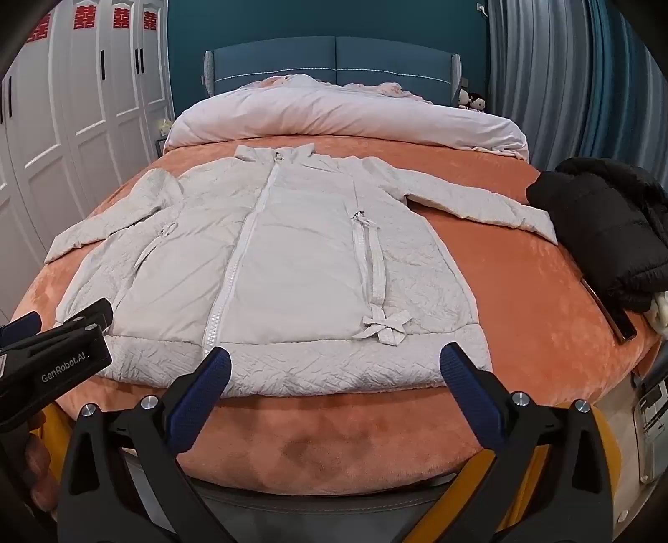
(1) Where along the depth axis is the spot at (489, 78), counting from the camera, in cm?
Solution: It's about 143.7cm away.
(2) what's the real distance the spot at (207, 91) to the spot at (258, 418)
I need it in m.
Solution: ~2.057m
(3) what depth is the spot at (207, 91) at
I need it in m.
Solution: The camera is 1.372m from the spot at (207, 91).
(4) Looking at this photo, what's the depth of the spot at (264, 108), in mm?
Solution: 853mm.
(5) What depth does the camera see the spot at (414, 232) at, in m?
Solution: It's 0.334m away.
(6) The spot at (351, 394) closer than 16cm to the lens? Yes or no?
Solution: no
